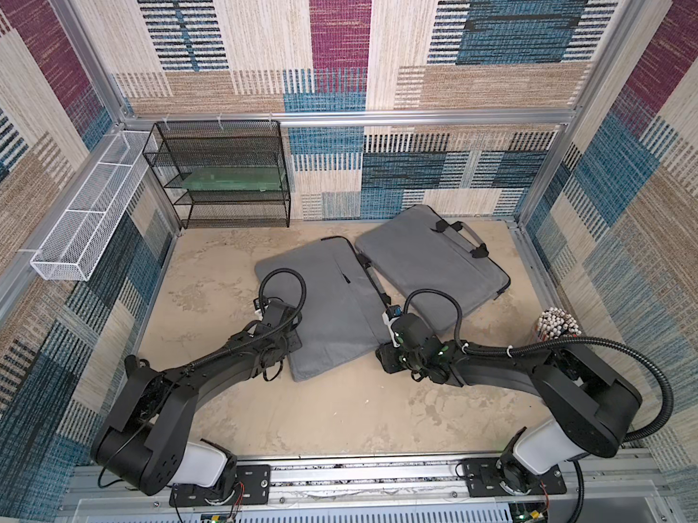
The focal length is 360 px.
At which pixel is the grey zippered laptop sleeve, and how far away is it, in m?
(344, 318), 0.962 m
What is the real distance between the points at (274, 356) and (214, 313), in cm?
40.2
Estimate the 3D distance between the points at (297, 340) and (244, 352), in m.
0.24
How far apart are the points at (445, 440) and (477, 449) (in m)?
0.07
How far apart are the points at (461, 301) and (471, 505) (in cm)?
47.0
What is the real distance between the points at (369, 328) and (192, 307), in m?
0.51
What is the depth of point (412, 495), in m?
0.74
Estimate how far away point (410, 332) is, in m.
0.72
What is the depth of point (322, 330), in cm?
94.1
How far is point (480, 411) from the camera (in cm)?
84.7
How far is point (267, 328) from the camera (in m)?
0.72
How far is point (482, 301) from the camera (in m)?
1.00
